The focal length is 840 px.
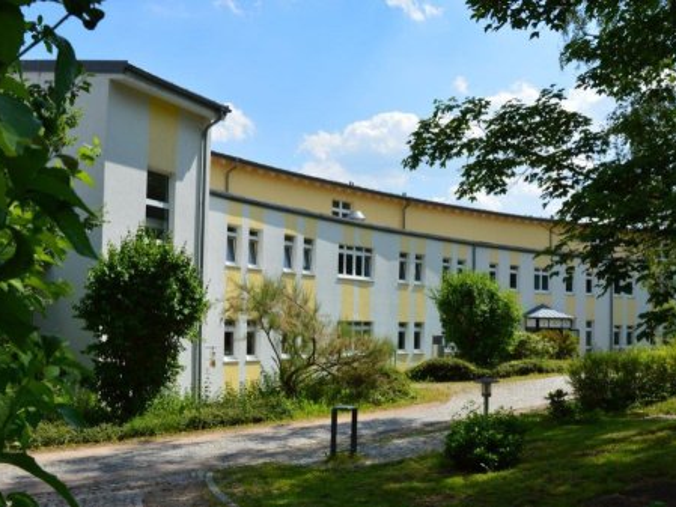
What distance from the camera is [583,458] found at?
1194 cm

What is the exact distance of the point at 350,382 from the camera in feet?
82.7

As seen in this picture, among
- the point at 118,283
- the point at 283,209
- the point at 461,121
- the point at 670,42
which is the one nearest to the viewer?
the point at 670,42

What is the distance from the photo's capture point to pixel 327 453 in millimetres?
15675

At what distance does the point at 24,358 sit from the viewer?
1651 millimetres

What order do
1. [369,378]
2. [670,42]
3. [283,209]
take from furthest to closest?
[283,209] → [369,378] → [670,42]

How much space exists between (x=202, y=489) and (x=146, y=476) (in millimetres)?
1954

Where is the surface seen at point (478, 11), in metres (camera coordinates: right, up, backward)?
(1.92, 3.32, -11.46)

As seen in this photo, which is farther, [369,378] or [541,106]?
[369,378]

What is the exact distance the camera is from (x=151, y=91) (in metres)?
22.4

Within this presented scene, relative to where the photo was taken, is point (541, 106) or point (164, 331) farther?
point (164, 331)

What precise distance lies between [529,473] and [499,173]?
409cm

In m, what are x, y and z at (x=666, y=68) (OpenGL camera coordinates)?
(4.84, 2.73, -12.33)

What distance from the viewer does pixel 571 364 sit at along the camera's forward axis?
20.4 metres

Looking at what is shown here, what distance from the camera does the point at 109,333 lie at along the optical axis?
19830mm

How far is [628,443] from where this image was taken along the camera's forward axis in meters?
13.1

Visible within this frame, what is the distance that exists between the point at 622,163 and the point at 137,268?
13.4m

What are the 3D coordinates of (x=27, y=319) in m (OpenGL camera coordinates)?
(-0.37, -0.08, -1.01)

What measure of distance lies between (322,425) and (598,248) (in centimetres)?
1314

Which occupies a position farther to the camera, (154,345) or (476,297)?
(476,297)

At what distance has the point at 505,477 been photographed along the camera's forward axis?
11.0 meters

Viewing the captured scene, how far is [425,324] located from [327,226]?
9071 millimetres

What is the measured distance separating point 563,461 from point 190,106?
15.8 metres
